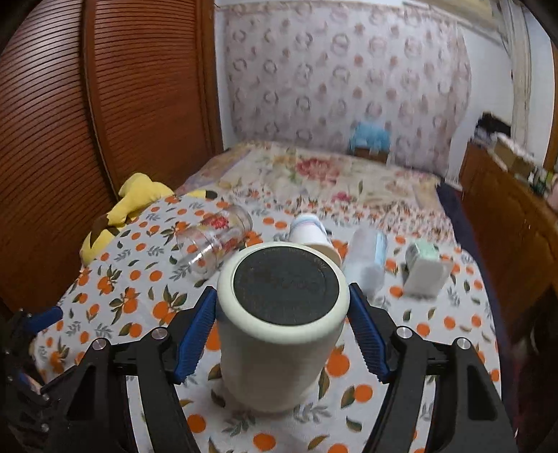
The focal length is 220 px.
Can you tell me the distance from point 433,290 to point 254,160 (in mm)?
1140

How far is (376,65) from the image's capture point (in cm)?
139.2

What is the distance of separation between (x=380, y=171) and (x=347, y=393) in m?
1.272

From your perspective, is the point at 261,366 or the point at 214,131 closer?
the point at 261,366

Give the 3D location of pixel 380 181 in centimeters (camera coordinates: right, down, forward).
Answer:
(55.0, -24.8, 110.2)

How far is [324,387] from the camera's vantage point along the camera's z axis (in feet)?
0.578

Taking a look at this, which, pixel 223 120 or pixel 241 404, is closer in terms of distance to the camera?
pixel 241 404

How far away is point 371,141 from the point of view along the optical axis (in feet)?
5.674

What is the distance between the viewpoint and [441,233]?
0.731 metres

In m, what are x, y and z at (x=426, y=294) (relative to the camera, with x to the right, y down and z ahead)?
(0.207, 0.094, 0.252)

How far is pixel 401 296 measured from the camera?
0.258 meters

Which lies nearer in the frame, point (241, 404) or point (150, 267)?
point (241, 404)

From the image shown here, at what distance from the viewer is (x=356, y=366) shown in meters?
0.192

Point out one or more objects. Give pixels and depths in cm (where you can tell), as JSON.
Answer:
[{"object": "small green-white container", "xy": [425, 270], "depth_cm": 23.9}, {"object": "clear plastic cup", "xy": [367, 260]}, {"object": "wooden cabinet", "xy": [517, 234]}]

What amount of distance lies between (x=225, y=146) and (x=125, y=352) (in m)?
2.491

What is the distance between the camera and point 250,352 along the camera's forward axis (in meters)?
0.090

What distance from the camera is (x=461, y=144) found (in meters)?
1.458

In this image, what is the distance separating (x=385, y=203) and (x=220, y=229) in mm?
838
